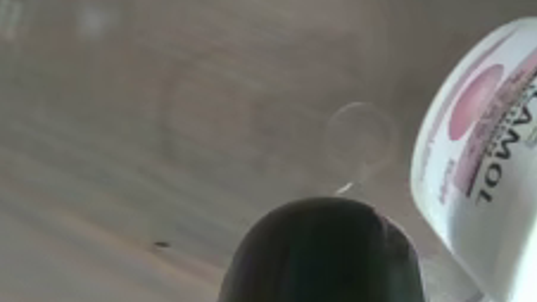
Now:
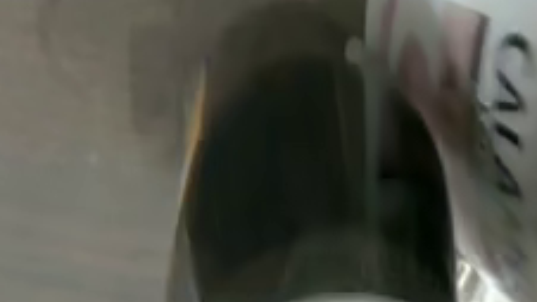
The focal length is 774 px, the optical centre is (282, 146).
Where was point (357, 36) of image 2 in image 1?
hidden
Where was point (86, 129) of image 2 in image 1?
[256, 133]
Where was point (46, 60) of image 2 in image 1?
[243, 80]
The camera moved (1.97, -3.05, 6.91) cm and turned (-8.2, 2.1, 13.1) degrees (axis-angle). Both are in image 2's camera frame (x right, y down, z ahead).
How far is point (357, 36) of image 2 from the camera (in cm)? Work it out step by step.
Match in image 1: hidden, so can't triangulate
Depth: about 15.5 cm
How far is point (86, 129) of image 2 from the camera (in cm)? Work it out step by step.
Match in image 1: (256, 133)
Lens distortion: small
Corrected for the turn = (256, 133) rotated by (8.2, -2.1, -13.1) degrees = (212, 32)
Parallax in x = 212 - 86 = 126 px
Pixels from centre = 212 - 282 = -70 px
Depth = (focal length * move right - pixels from centre * move ahead) / parallax = (774 * 1.97 - (-70) * 6.91) / 126 = (1524.78 - (-483.7)) / 126 = 2008.48 / 126 = 15.9 cm
